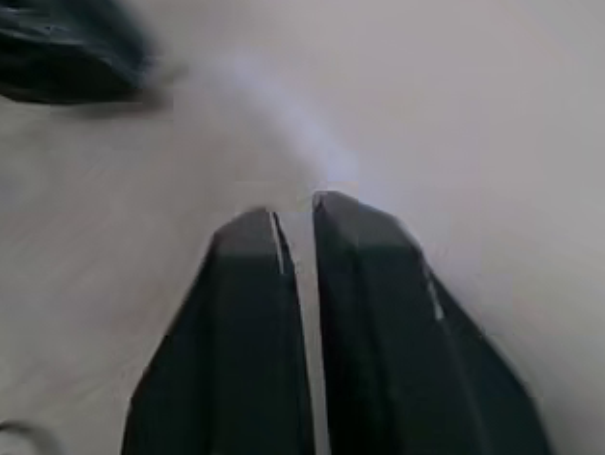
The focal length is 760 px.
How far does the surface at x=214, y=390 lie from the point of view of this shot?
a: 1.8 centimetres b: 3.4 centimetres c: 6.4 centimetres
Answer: c
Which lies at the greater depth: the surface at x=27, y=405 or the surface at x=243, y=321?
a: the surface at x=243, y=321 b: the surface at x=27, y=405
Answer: b
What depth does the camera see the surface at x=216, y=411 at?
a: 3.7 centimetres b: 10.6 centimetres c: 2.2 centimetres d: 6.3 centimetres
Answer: d
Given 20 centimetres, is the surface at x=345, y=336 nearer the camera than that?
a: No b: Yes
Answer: b
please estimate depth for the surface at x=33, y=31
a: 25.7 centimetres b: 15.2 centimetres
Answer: b
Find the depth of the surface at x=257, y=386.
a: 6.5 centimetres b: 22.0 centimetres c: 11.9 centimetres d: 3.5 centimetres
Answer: a
